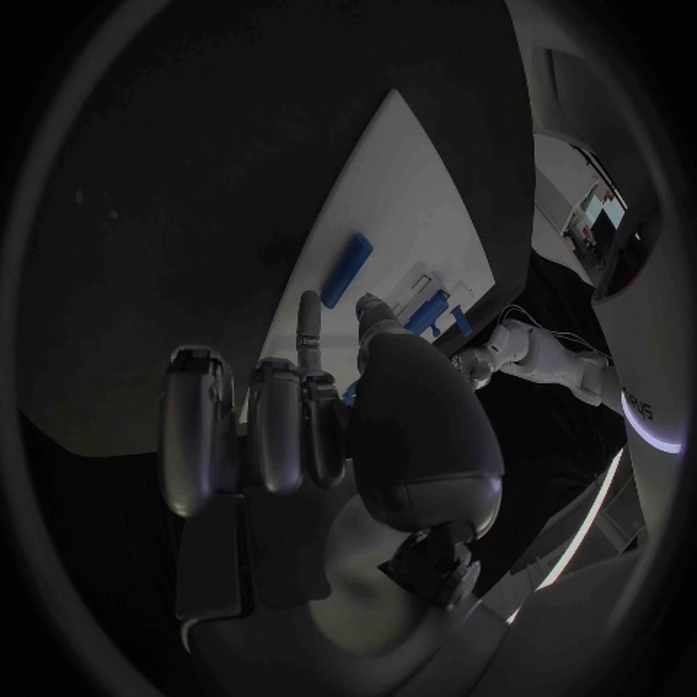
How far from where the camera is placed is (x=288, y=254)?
0.12 metres

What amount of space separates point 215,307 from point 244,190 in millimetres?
75

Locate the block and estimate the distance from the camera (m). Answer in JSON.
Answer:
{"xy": [347, 270], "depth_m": 0.131}

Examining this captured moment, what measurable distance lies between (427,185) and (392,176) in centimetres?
3.3

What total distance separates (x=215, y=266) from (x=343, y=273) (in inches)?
3.38

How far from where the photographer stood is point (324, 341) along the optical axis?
0.22m

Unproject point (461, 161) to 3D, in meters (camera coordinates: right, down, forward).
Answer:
(0.088, -0.111, 0.106)

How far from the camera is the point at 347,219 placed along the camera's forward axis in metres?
0.12

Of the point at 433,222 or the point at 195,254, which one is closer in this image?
the point at 195,254

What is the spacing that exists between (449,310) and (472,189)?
18.9 cm

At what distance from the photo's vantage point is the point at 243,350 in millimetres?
177

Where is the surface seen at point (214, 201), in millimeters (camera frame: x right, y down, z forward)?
(-67, -61, 78)

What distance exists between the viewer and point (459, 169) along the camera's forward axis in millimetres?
111

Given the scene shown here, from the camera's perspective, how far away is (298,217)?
0.11 metres

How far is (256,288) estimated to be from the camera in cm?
13.2

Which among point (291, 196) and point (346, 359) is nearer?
point (291, 196)

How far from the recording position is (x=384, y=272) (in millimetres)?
170
